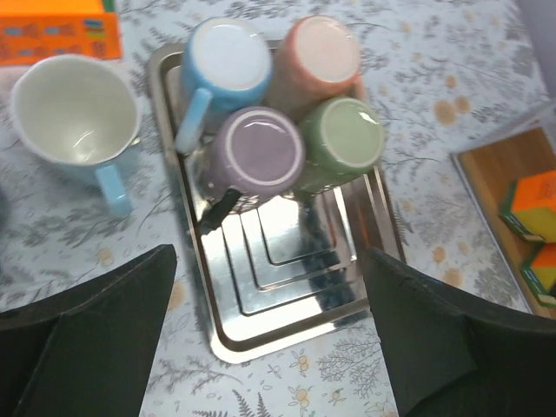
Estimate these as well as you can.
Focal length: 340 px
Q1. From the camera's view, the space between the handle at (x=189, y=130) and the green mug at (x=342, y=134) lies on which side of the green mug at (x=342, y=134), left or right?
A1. Left

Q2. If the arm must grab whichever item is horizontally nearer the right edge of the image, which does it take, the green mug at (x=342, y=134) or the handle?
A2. The green mug

